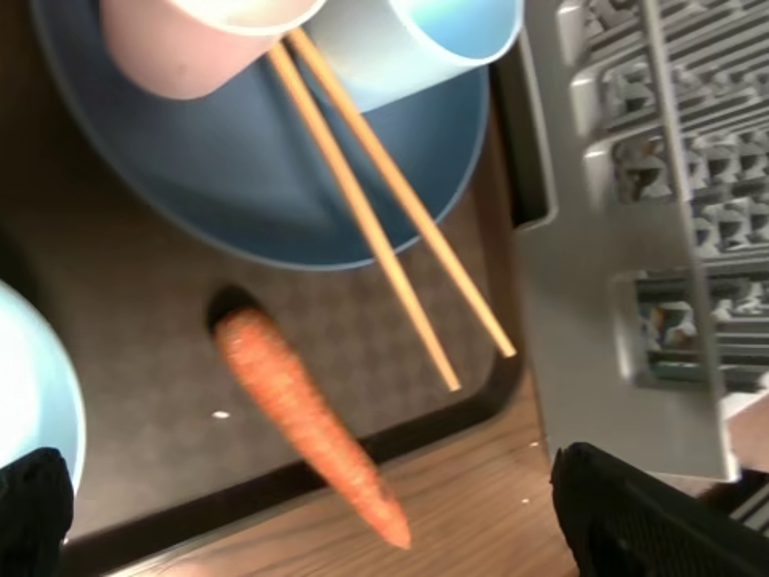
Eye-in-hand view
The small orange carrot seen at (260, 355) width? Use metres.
0.022 metres
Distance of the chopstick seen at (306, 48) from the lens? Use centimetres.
22.8 centimetres
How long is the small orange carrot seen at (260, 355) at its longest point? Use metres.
0.126 metres
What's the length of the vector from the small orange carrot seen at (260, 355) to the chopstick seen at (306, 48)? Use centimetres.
13.5 centimetres
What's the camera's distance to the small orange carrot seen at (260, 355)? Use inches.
8.4 inches
